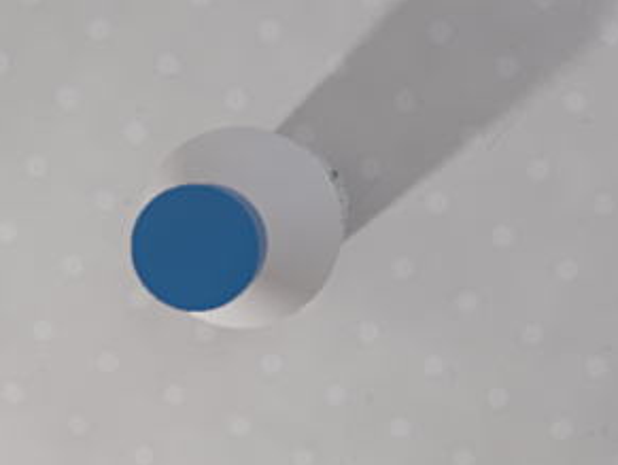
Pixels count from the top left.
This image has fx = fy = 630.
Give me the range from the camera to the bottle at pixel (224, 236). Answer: It's roughly 0.148 m from the lens.
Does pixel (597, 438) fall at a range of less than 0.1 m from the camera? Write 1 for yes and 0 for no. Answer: 0
